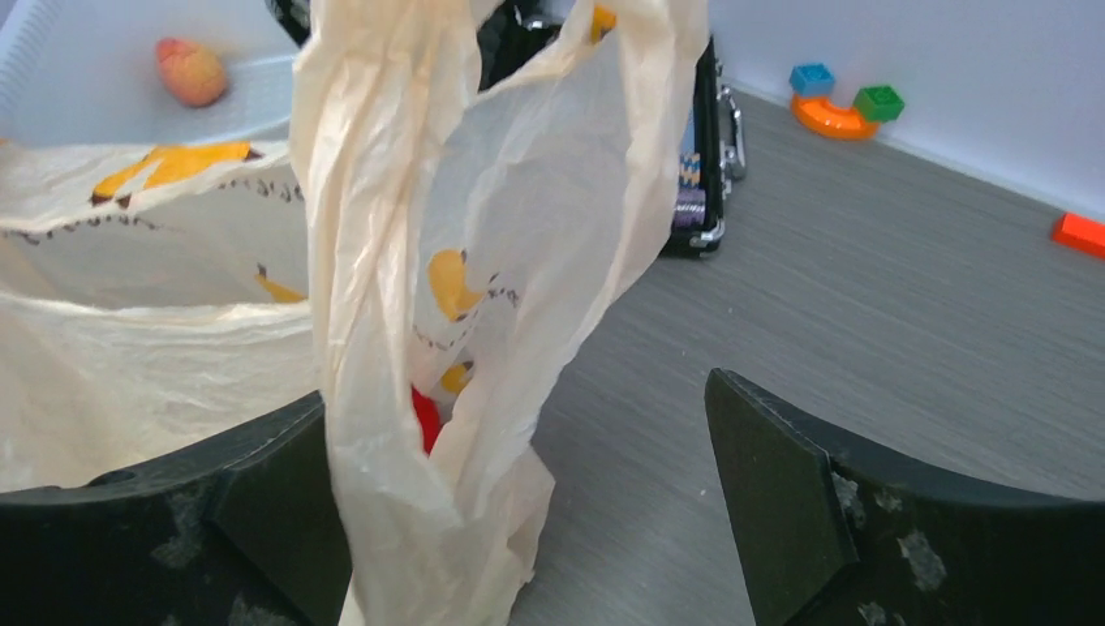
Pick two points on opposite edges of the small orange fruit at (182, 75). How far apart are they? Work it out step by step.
Real size ≈ 6.1 cm
Edge pixels: (168, 90), (208, 49)
Apparent size = sqrt((208 - 168)^2 + (90 - 49)^2) = 57 px
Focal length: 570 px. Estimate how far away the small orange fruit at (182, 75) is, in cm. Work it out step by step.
Depth = focal length * real size / apparent size = 570 * 6.1 / 57 = 61.0 cm
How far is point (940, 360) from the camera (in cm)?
42.9
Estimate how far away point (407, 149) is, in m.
0.09
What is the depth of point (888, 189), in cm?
52.6
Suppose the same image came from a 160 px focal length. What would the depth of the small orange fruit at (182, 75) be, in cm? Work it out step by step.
Depth = focal length * real size / apparent size = 160 * 6.1 / 57 = 17.1 cm
